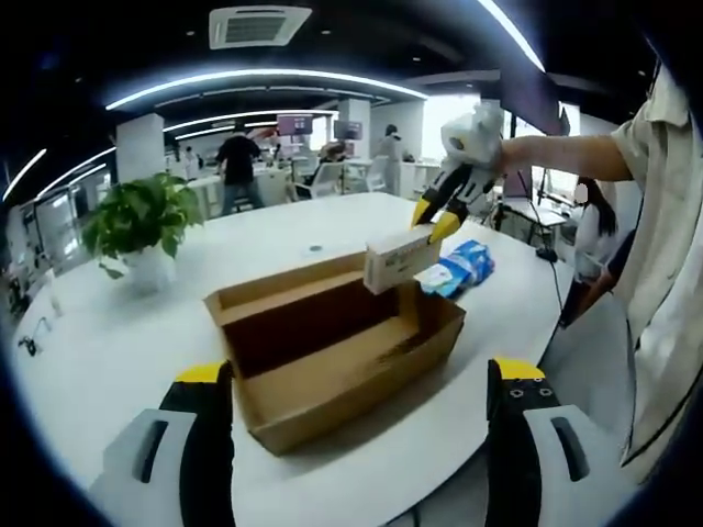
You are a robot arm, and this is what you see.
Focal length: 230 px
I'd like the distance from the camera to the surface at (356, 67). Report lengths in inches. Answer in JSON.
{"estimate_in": 138.5}
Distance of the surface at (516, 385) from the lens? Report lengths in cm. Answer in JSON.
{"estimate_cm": 7.4}
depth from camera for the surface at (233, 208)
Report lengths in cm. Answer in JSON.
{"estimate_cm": 254.2}
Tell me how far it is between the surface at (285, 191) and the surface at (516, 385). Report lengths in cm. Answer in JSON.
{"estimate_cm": 329.9}
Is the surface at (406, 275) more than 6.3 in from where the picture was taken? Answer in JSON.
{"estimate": true}
